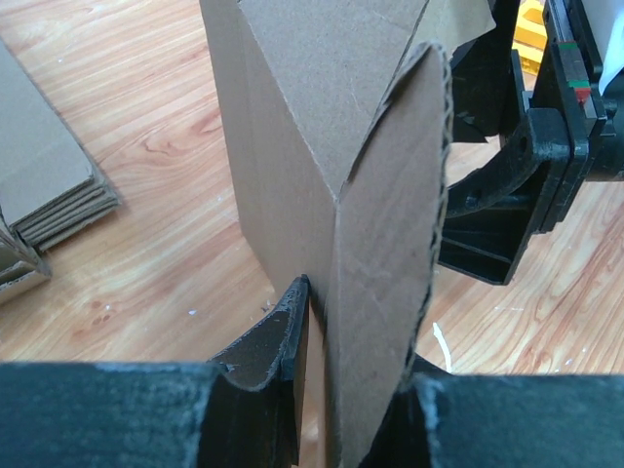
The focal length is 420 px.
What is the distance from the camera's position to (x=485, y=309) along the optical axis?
0.287 m

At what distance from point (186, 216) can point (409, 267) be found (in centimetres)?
25.9

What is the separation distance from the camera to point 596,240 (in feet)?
1.082

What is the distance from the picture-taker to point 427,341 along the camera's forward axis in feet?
0.889

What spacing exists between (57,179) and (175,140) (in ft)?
0.333

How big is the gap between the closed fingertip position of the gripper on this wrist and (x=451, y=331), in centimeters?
16.2

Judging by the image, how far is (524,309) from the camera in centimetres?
29.0

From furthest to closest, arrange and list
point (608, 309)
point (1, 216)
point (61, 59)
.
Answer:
point (61, 59) > point (608, 309) > point (1, 216)

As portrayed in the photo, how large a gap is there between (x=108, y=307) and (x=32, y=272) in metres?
0.050

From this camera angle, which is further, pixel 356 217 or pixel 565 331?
pixel 565 331

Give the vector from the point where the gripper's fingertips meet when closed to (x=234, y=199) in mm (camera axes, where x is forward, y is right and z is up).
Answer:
(165, -60, 44)

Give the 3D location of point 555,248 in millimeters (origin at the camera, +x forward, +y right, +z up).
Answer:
(321, 190, -11)

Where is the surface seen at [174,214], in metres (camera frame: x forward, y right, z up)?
(0.302, -0.098, 0.014)

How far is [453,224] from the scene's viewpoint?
208 millimetres

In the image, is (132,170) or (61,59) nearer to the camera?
(132,170)

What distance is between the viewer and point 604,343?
282 mm

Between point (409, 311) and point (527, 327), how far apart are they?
0.862ft

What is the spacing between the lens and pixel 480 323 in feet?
0.923

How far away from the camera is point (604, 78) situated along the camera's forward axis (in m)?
0.154

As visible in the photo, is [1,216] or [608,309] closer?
[1,216]

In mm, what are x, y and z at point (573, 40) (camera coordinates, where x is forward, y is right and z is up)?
(164, 105, 77)

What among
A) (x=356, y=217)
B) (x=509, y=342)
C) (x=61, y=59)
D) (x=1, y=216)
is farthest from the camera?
(x=61, y=59)

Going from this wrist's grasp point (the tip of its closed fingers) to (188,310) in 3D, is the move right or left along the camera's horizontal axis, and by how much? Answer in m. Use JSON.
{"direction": "left", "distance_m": 0.080}

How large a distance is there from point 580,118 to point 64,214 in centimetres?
27.0

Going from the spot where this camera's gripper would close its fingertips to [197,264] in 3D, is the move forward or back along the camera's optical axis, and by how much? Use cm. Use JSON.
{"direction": "forward", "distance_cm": 13.4}

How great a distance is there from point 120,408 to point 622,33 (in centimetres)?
19.0

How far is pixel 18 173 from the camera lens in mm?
278
